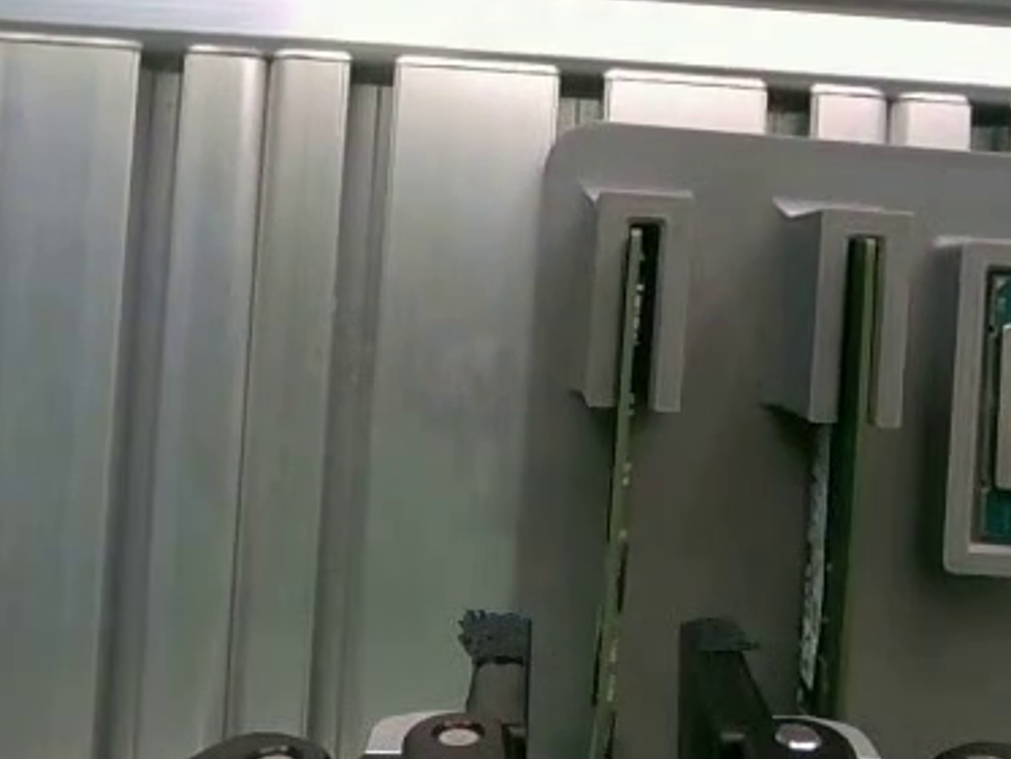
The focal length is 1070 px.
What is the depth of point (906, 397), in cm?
19.3
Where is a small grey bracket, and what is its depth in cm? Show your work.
Location: (817, 231)
Opposite edges: (835, 422), (848, 208)
Apparent size = sqrt((848 - 835)^2 + (422 - 208)^2) = 214 px
Physical size ≈ 3.5 cm
Depth = focal length * physical size / apparent size = 1070 * 3.5 / 214 = 17.5 cm
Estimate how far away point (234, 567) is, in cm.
19.9
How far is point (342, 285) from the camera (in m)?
0.202
